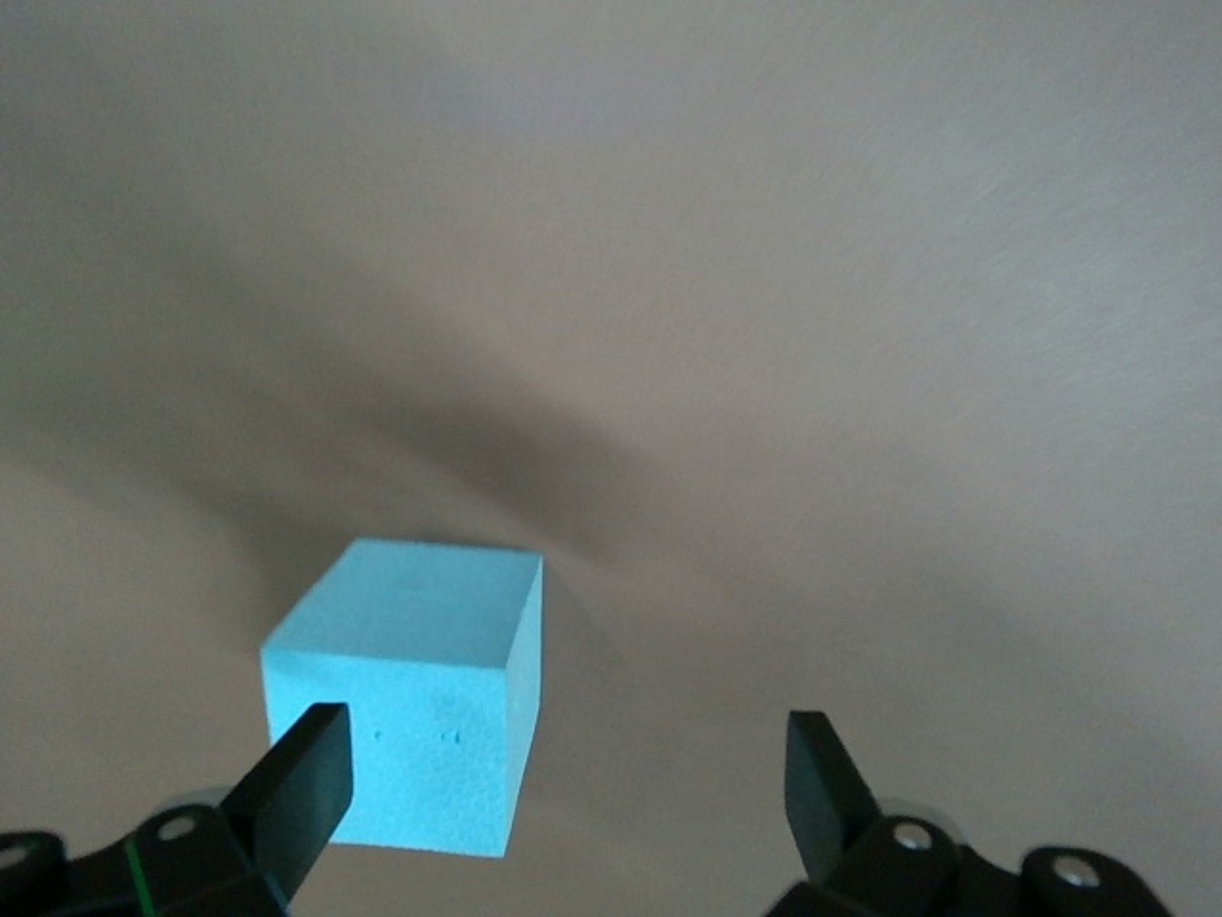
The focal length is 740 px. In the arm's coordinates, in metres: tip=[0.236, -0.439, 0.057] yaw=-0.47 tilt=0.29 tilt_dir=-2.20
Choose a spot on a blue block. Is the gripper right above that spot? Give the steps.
Blue block: at (422, 635)
Going straight down, the gripper lands at: (593, 587)
Error right in the image ≈ -0.036 m
Error up in the image ≈ 0.018 m (measured in the arm's xy plane; from this camera angle, the point appears below the landing spot)
Image right, in the arm's axes = (cos(yaw), sin(yaw)) = (cos(-0.47), sin(-0.47)) = (0.892, -0.453)
Image up, in the arm's axes = (-sin(yaw), cos(yaw)) = (0.453, 0.892)
Move = error right * image right + error up * image up = -0.036 * (0.892, -0.453) + 0.018 * (0.453, 0.892) = (-0.024, 0.032) m
Goal = tip + move = (0.236, -0.439) + (-0.024, 0.032) = (0.212, -0.407) m
Distance to move = sqrt((-0.024)^2 + 0.032^2) = 0.040 m
Lined up (within 0.02 m)? 0.040 >= 0.02, so no
